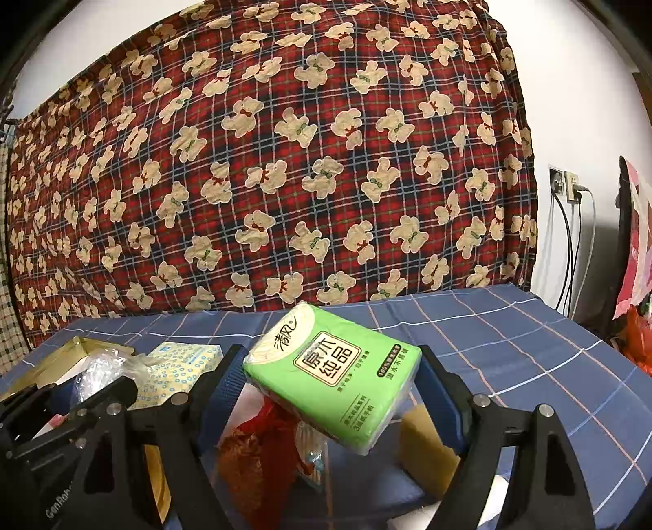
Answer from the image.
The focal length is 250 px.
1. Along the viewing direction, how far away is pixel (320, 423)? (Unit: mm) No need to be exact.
80 millimeters
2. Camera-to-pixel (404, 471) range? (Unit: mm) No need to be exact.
142 millimeters
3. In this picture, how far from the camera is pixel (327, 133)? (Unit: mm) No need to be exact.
374 millimeters
